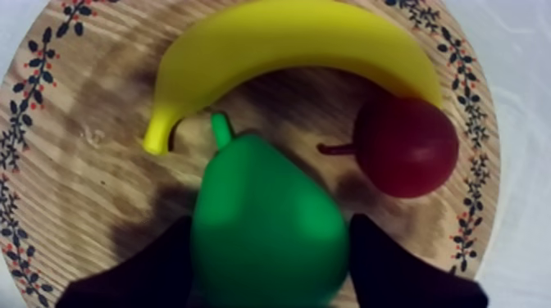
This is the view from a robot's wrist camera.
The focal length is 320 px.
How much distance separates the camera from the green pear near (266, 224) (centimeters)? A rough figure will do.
Roughly 11 centimeters
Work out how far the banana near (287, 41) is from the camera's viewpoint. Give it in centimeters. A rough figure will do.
Roughly 12 centimeters
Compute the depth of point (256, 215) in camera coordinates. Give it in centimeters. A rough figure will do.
Roughly 11 centimeters
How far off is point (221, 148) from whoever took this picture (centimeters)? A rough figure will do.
Roughly 13 centimeters
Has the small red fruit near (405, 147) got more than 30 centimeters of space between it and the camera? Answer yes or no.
No
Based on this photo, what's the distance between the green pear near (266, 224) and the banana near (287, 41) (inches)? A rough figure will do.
Roughly 3 inches
